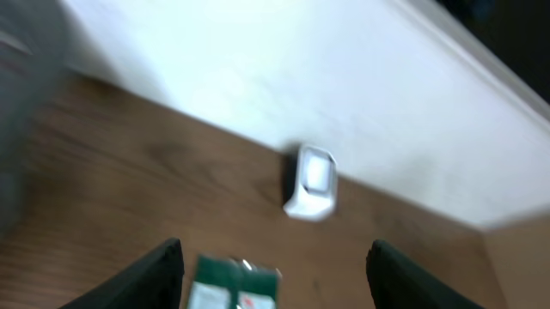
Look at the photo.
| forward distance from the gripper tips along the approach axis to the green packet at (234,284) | 8.7 in |
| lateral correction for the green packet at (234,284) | left |
